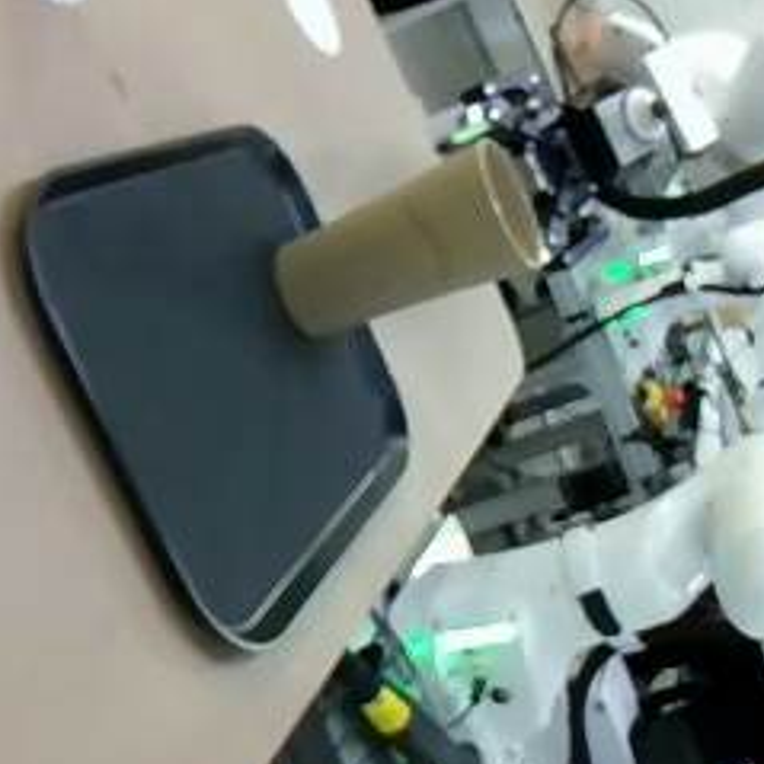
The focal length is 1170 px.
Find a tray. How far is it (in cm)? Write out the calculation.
Pixel: (257, 439)
Endpoints: (127, 159), (322, 579)
Size in pixels = sqrt((322 - 127)**2 + (579 - 159)**2) = 463 px
Physical size ~ 26.0 cm
Depth = focal length * physical size / size in pixels = 1170 * 26.0 / 463 = 65.7 cm
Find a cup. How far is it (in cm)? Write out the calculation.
Pixel: (455, 225)
Endpoints: (388, 194), (422, 297)
Size in pixels = sqrt((422 - 388)**2 + (297 - 194)**2) = 108 px
Physical size ~ 6.7 cm
Depth = focal length * physical size / size in pixels = 1170 * 6.7 / 108 = 72.6 cm
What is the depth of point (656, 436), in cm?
256.8
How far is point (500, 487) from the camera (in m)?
3.174
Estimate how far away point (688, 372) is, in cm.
281.4
